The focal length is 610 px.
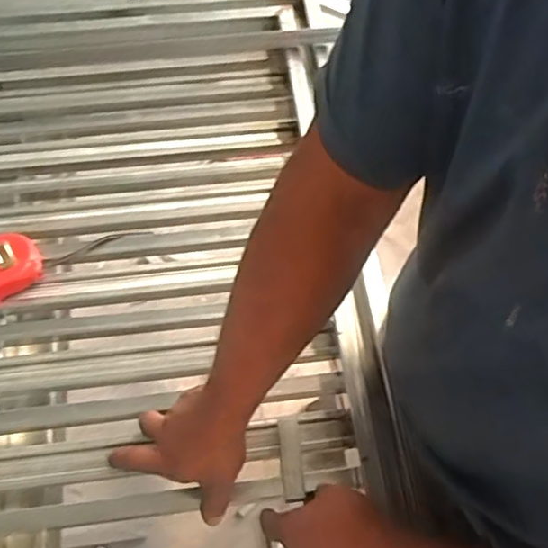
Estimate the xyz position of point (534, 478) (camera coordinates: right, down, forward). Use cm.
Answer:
(13.9, 10.9, 31.6)

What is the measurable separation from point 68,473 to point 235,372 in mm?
263

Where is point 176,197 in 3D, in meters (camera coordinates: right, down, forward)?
(-0.123, -0.096, 0.783)

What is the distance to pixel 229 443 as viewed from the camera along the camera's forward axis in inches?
19.89

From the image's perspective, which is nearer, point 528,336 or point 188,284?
point 528,336

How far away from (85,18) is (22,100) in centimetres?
14.7

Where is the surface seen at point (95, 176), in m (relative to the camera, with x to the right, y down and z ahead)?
(-0.231, -0.125, 0.809)

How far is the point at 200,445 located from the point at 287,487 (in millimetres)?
116

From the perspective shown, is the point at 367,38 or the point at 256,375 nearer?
the point at 367,38

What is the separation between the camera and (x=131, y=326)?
69.3 cm

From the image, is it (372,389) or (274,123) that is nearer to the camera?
(372,389)

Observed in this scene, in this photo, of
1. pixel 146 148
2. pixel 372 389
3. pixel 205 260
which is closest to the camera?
pixel 372 389

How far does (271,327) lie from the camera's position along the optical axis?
439 millimetres

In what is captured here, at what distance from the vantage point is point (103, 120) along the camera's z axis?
0.855 meters

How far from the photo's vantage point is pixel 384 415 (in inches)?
22.80

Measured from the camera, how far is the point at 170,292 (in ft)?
2.337

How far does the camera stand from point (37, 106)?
870 millimetres

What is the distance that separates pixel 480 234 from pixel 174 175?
22.69 inches

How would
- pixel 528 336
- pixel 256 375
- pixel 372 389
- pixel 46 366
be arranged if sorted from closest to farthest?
1. pixel 528 336
2. pixel 256 375
3. pixel 372 389
4. pixel 46 366

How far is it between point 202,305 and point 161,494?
8.31 inches

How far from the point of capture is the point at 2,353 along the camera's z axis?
0.683 metres

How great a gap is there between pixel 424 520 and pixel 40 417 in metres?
0.397

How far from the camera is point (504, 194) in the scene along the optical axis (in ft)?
0.841
